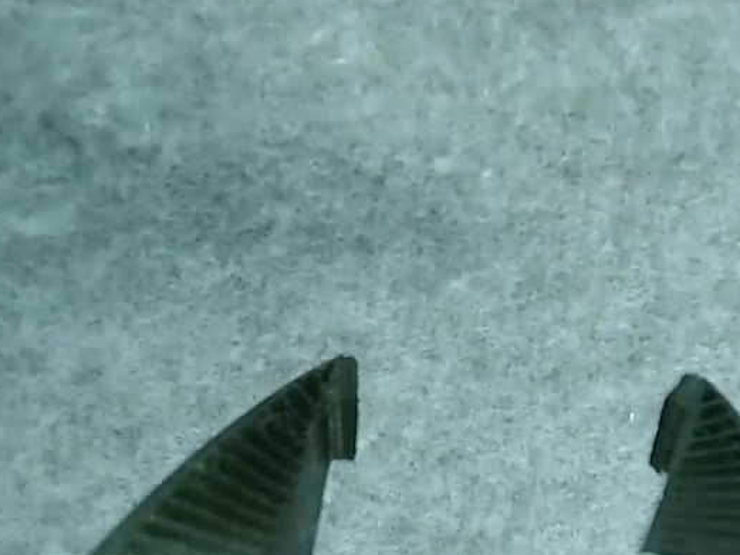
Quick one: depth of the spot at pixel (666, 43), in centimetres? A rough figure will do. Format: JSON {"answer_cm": 16}
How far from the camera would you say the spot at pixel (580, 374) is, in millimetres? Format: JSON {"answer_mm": 173}
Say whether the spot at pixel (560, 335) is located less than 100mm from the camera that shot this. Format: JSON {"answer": false}
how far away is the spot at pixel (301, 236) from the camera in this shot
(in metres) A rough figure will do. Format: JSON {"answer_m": 0.17}
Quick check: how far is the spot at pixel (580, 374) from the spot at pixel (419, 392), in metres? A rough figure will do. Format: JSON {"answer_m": 0.04}
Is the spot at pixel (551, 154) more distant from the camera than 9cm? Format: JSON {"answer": true}
